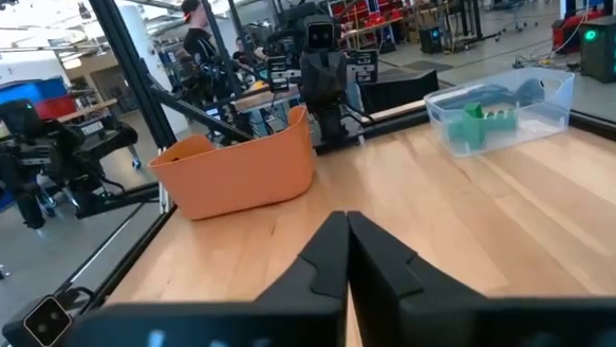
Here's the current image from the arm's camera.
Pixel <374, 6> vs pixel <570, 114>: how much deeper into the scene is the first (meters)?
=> 4.57 metres
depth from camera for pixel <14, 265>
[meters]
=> 2.84 metres
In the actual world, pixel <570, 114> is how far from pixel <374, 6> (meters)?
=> 5.21 metres
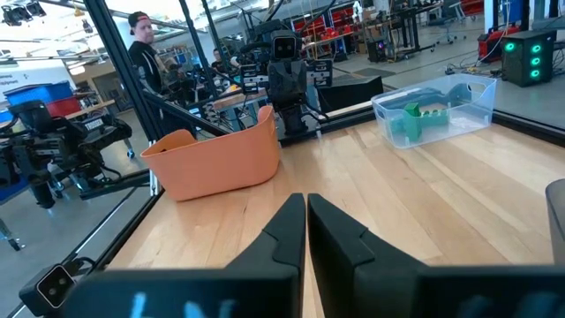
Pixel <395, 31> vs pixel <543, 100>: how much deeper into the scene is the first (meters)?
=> 2.72 metres
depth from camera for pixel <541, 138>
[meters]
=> 0.43 metres
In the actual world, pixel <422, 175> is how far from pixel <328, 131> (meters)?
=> 0.33 metres
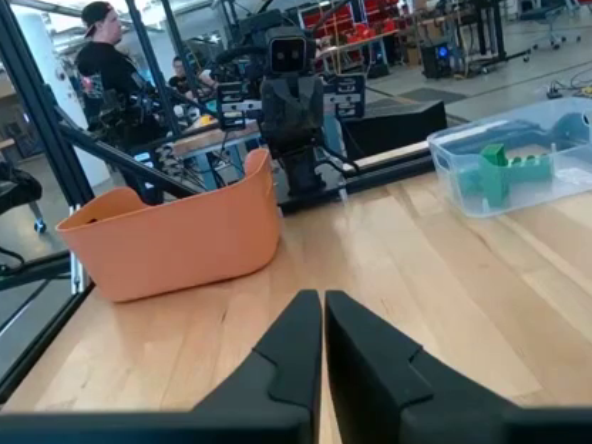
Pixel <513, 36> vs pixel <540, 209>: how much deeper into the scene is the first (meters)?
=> 5.06 metres
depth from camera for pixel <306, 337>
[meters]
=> 0.08 metres
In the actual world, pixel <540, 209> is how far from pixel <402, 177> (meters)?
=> 0.25 metres
